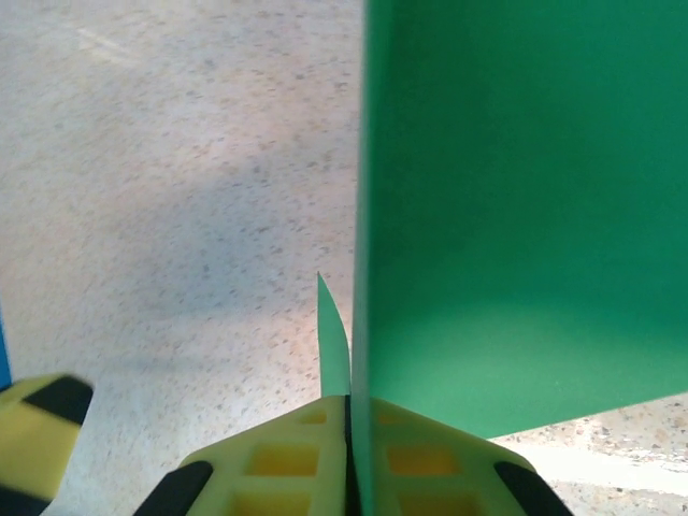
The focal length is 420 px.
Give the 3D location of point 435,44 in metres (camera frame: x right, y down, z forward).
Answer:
(0.042, -0.100, 0.192)

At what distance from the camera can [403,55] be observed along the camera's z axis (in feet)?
0.65

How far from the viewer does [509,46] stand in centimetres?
18.0

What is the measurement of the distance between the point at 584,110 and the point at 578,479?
0.533ft

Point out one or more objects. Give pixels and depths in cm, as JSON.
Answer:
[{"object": "speckled table", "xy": [161, 161], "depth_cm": 32.2}]

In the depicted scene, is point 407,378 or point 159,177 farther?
point 159,177

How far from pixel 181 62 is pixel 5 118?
0.974 feet

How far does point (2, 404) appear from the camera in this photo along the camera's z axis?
0.18 metres

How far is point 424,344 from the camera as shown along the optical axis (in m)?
0.20

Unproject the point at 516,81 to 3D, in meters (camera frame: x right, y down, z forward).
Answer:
(0.074, -0.078, 0.180)

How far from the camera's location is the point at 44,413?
188 millimetres

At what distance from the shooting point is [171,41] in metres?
0.30

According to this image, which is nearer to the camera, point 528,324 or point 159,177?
point 528,324

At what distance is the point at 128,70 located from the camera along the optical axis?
332mm

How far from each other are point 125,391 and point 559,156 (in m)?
0.40

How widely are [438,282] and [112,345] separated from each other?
0.33 metres

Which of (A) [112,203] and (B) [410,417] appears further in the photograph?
(A) [112,203]

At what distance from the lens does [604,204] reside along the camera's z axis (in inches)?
6.56
